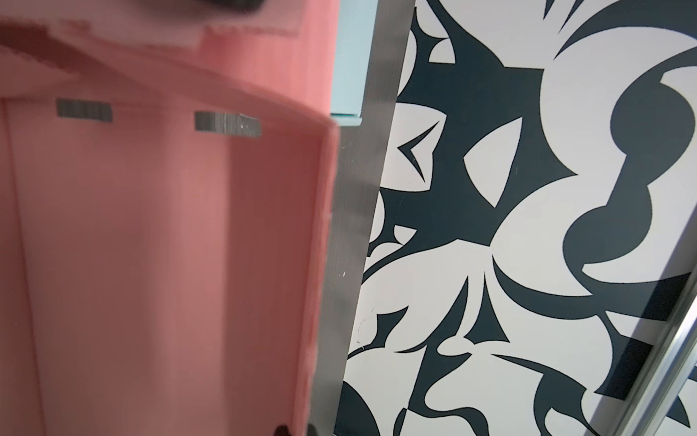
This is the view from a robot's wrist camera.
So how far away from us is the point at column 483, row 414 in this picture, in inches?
23.9
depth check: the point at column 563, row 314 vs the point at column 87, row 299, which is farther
point at column 563, row 314
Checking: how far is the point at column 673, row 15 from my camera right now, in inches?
18.4
